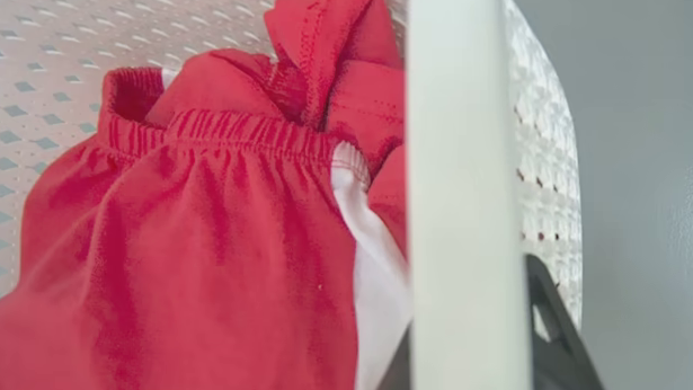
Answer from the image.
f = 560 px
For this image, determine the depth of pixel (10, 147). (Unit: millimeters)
That's 276 mm.
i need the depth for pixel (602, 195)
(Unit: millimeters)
Pixel (602, 195) sits about 344 mm away.
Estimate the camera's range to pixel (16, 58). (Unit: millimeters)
The camera is 267 mm from pixel (16, 58).
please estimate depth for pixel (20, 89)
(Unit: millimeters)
It's roughly 274 mm from the lens.
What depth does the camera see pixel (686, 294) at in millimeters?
Pixel (686, 294) sits about 311 mm away.
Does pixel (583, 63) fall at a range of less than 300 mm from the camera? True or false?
false
